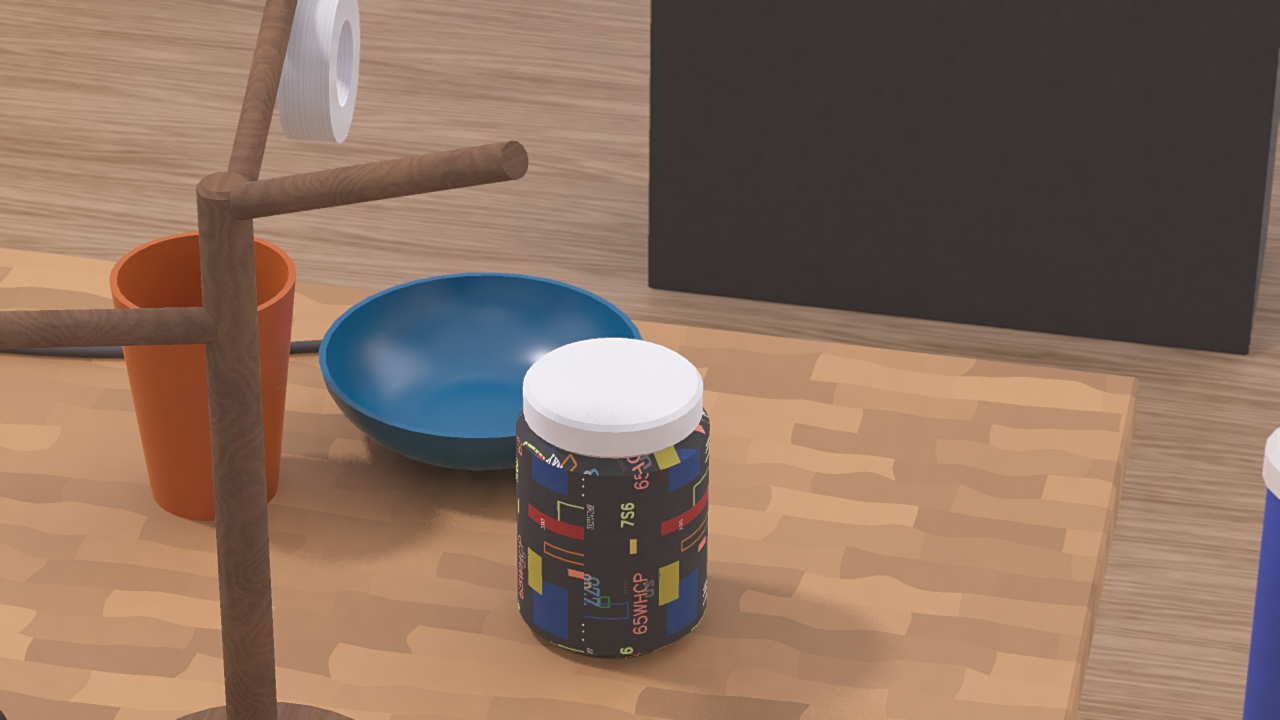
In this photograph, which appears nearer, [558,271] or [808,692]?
[808,692]

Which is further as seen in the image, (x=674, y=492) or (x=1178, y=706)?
(x=1178, y=706)

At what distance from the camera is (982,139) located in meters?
3.276

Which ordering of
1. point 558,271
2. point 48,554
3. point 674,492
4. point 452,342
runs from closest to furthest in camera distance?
point 674,492, point 48,554, point 452,342, point 558,271

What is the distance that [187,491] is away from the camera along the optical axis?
5.317 feet

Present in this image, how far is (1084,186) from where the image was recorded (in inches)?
129.03

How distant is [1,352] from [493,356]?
222 mm

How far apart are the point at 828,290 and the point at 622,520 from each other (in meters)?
1.888

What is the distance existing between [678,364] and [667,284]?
188.6 cm

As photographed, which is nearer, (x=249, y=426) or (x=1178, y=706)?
(x=249, y=426)

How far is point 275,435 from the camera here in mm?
1625

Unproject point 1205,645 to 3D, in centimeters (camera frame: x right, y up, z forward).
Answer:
(43.1, -21.7, 295.5)

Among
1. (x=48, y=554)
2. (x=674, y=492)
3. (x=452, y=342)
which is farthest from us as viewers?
(x=452, y=342)

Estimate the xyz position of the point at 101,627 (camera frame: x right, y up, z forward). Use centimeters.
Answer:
(-21.7, -10.8, 156.1)

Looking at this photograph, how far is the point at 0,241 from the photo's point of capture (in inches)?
137.35

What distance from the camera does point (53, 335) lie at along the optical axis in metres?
1.309

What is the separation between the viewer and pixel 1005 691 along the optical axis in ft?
5.011

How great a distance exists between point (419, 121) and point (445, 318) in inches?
77.89

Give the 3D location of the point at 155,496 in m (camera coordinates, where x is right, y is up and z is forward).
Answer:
(-0.205, -0.058, 1.639)

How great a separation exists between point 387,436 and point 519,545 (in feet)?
0.370

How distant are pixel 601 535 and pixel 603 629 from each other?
0.145ft

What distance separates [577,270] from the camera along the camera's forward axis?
345.1cm

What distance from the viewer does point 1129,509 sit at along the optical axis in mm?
3119
